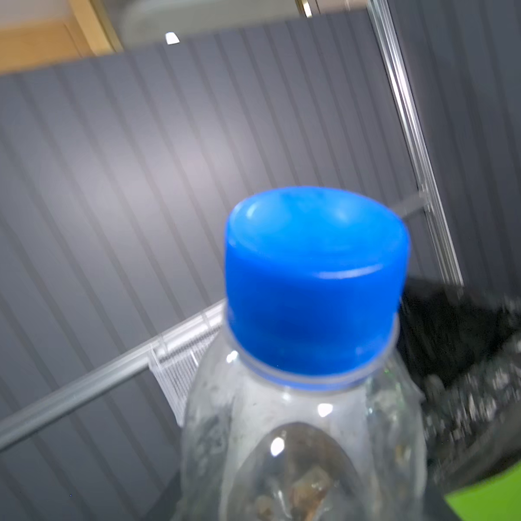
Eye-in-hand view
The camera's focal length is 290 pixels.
[request] Give me the range from the camera to the bin at (503, 496). (Unit: centimeters)
[reply] Close to 34.2 centimeters.
[request] wrist camera vertical offset from the gripper axis to the bin at (503, 496)
(Unit: centimeters)
[reply] The bin at (503, 496) is 29.7 centimeters down.
[request] Left or right of the gripper: the bin at (503, 496)?
[reply] Hmm, right.
